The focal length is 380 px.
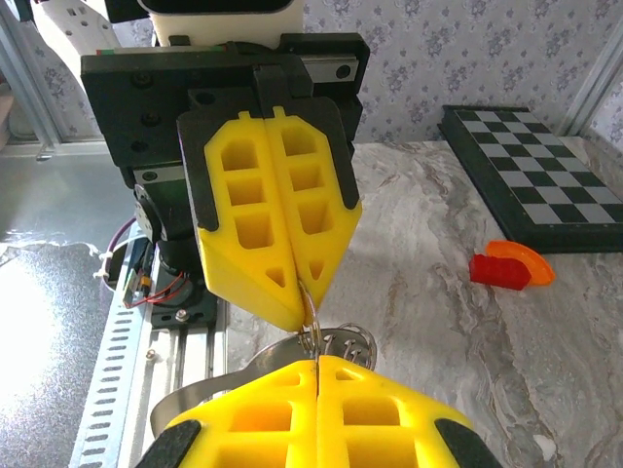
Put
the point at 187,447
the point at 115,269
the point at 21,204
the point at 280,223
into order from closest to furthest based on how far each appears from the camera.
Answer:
the point at 187,447 → the point at 280,223 → the point at 115,269 → the point at 21,204

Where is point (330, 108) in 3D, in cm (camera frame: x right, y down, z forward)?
(0.6, -4.2, 12.6)

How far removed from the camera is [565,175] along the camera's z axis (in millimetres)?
591

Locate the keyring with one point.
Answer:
(311, 330)

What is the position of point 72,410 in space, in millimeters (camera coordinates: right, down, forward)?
(-225, 165, 352)

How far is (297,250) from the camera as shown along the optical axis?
111 millimetres

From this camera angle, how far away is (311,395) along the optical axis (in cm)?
7.3

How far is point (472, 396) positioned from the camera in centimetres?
37.9

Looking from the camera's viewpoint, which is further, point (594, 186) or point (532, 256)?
point (594, 186)

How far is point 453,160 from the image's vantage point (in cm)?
67.8

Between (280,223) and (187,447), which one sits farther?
(280,223)

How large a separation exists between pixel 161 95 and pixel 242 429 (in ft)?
0.342

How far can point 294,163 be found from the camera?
117 millimetres

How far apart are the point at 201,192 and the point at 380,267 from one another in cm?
40.7

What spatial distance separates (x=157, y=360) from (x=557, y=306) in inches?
18.42

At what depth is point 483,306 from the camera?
457mm

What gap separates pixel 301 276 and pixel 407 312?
1.194ft

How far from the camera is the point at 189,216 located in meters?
0.381
